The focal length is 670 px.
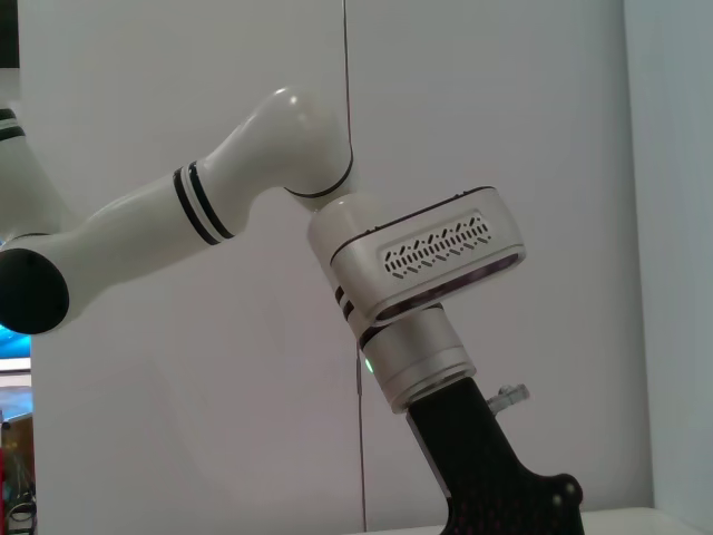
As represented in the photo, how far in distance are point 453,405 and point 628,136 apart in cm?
57.1

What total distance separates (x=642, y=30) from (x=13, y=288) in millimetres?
737

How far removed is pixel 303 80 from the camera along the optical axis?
816 millimetres

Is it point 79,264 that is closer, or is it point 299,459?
point 79,264

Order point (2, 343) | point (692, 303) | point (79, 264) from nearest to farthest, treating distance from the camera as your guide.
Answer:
point (79, 264) < point (692, 303) < point (2, 343)

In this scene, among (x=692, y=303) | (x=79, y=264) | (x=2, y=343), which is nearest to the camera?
(x=79, y=264)

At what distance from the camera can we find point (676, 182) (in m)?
0.770

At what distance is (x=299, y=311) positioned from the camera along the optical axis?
0.828 m

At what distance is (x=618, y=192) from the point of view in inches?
33.91

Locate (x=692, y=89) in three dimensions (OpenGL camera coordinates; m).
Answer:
(0.354, 0.194, -0.734)

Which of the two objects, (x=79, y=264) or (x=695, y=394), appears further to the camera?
(x=695, y=394)

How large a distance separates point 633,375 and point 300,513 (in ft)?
1.494

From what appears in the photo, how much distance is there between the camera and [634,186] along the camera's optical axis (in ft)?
2.832

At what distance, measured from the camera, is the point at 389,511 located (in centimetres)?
84.8

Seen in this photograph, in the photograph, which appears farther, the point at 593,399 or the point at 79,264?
the point at 593,399

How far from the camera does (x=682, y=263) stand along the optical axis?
30.30 inches

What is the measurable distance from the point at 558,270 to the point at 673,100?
234 millimetres

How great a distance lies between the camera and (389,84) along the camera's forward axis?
826 millimetres

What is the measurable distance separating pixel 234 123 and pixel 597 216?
1.530 feet

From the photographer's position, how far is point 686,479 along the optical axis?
30.92 inches

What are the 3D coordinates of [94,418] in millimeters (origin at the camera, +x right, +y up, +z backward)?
(-318, -176, -803)

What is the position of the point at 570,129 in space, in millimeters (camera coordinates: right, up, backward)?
(260, 175, -852)

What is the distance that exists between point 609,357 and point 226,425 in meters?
0.489
